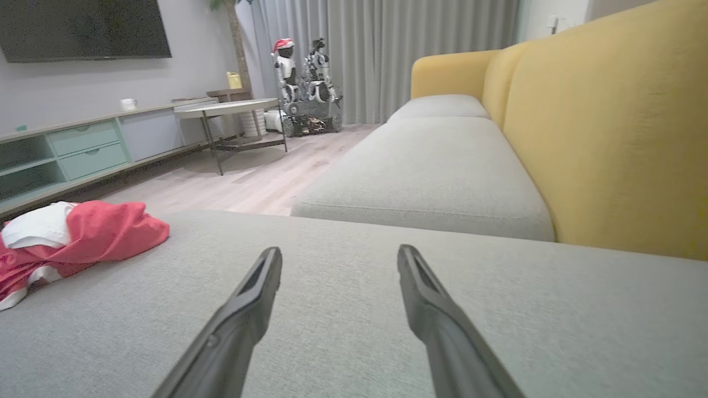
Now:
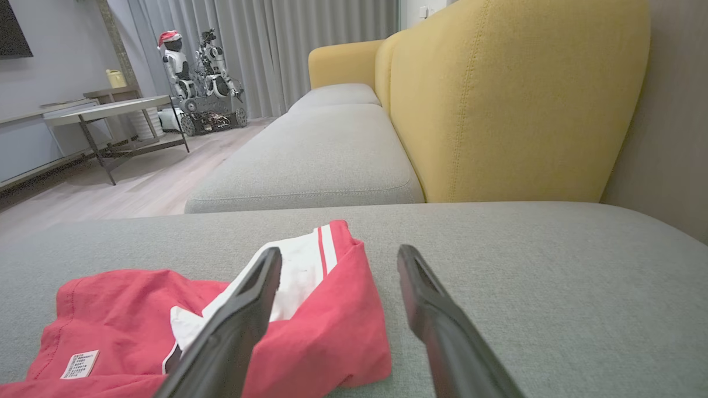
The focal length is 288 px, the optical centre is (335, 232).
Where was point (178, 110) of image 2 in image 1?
[282, 112]
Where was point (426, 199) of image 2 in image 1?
[557, 237]
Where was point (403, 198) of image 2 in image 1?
[532, 232]
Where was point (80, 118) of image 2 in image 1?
[203, 113]
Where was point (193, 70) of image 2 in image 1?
[300, 76]
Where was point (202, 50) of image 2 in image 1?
[311, 57]
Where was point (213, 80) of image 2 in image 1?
[316, 86]
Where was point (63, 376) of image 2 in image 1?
hidden
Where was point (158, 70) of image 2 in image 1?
[269, 74]
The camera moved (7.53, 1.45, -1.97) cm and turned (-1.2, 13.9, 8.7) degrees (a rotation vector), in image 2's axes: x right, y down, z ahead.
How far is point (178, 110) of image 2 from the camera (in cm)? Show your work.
In image 1: (282, 112)
Lens distortion: small
Without the rotation = (282, 112) rotated by (1.2, -13.9, -8.7) degrees = (184, 110)
Shift in x = 184 - 178 = 6 px, too small to triangulate
Depth by eye ≈ 327.1 cm
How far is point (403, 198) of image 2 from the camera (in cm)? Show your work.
In image 1: (532, 232)
Lens distortion: small
Without the rotation = (532, 232) rotated by (1.2, -13.9, -8.7) degrees = (441, 205)
Shift in x = 441 - 403 = 38 px
Pixels from centre = 441 - 335 = 106 px
Depth = (focal length × move right - pixels from centre × move ahead) / shift = (288 × 7.53 - 106 × (-1.97)) / 38 = (2168.64 - (-208.82)) / 38 = 2377.46 / 38 = 62.6 cm
